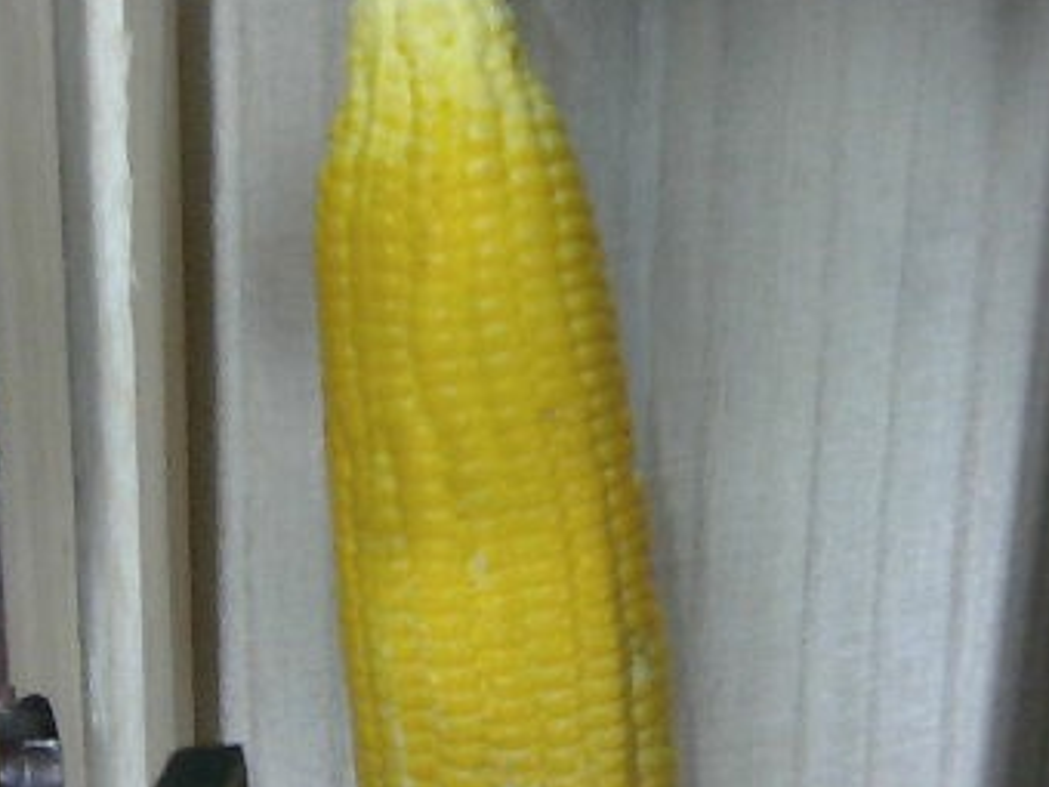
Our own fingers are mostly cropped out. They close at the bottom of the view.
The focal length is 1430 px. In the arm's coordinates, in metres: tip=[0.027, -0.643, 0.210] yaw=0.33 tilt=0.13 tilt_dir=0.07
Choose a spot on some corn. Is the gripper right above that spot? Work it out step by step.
Corn: at (504, 624)
Spot straight below the gripper: (609, 607)
Gap right in the image ~ -0.015 m
Gap up in the image ~ -0.001 m
Image right, in the arm's axes = (cos(yaw), sin(yaw)) = (cos(0.33), sin(0.33)) = (0.946, 0.324)
Image up, in the arm's axes = (-sin(yaw), cos(yaw)) = (-0.324, 0.946)
Move = gap right * image right + gap up * image up = -0.015 * (0.946, 0.324) + (-0.001) * (-0.324, 0.946) = (-0.014, -0.006) m
Target = tip + move = (0.027, -0.643) + (-0.014, -0.006) = (0.013, -0.649) m
Distance to move = sqrt((-0.014)**2 + (-0.006)**2) = 0.015 m
Lined up (within 0.02 m)? 0.015 < 0.02, so yes
